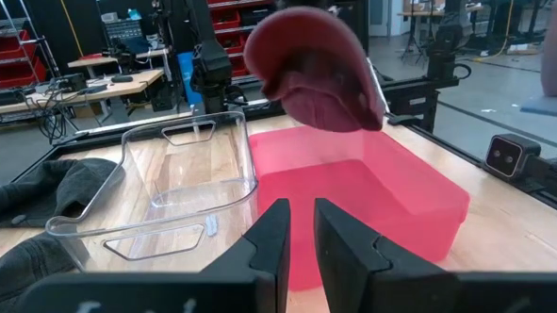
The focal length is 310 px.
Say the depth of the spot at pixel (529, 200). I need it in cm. 38.1 cm
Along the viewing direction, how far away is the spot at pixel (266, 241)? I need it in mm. 71 mm
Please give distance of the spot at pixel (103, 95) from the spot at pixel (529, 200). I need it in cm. 188.4 cm
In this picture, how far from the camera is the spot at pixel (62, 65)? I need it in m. 3.291 m
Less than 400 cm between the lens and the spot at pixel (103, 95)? yes
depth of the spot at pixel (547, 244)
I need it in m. 0.313 m
